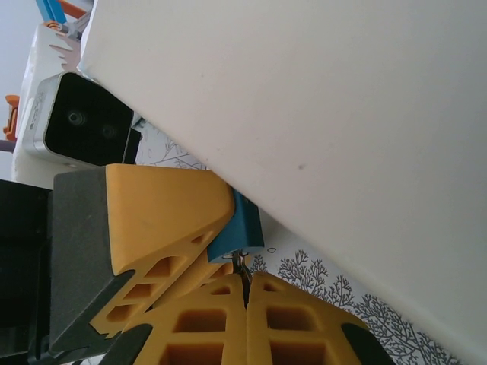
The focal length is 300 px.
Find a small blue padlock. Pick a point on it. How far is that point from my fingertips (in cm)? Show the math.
Where the fingertips would meet: pixel (246, 291), depth ≈ 9.4 cm
Small blue padlock: pixel (240, 233), depth ≈ 9.6 cm
Forward = object depth − fingertip depth = 9.6 − 9.4 = 0.2 cm
Right of the fingertips ≈ -0.2 cm
Down from the fingertips ≈ -1.7 cm
Total distance = √(forward² + right² + down²) = √(0.2² + (-0.2)² + (-1.7)²) = 1.7 cm
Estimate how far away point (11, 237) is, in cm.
10.7
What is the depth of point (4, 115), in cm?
58.1
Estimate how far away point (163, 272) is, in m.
0.096
